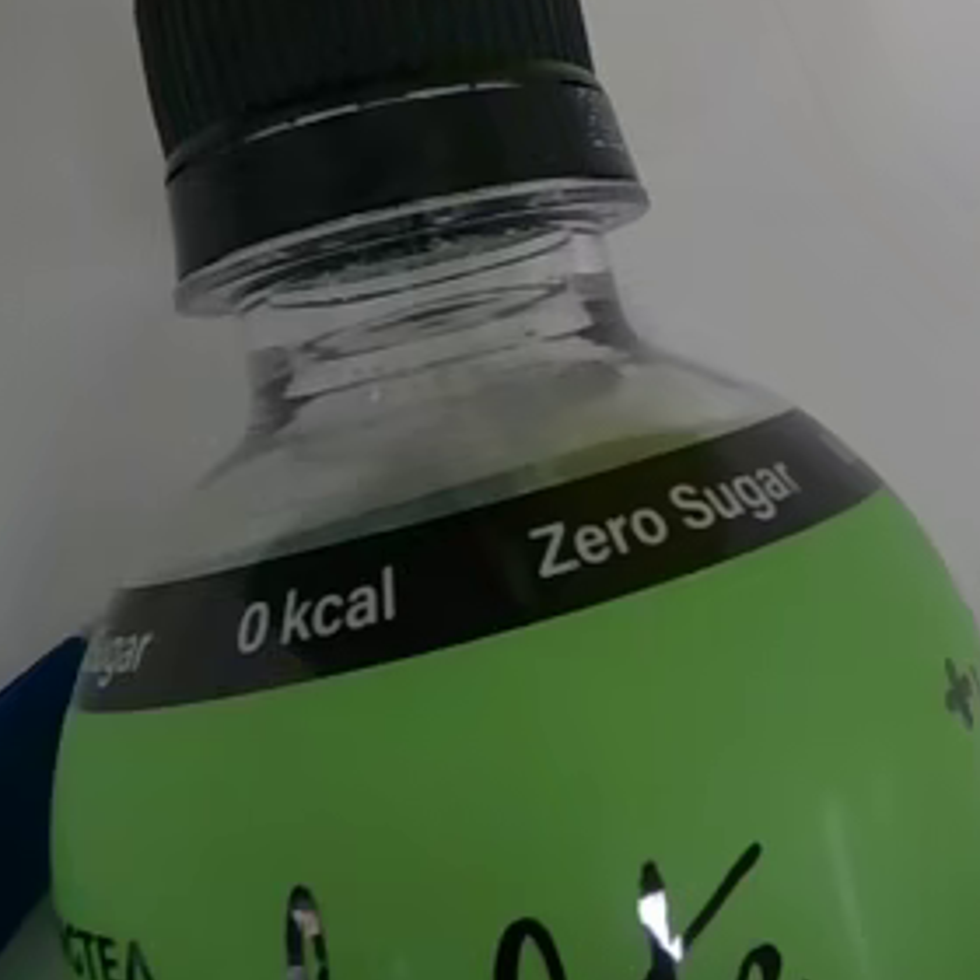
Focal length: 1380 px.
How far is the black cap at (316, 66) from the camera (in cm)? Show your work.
True span ≈ 2.9 cm
Endpoints: (151, 101), (580, 12)
Apparent span = √((580 - 151)² + (101 - 12)²) = 438 px
Depth = focal length · true span / apparent span = 1380 · 2.9 / 438 = 9.1 cm
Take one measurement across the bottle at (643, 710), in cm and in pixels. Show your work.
True span ≈ 5.6 cm
Endpoints: (53, 844), (978, 635)
Apparent span = √((978 - 53)² + (844 - 635)²) = 948 px
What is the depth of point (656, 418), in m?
0.08
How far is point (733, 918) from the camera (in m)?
0.07
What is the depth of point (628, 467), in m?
0.08
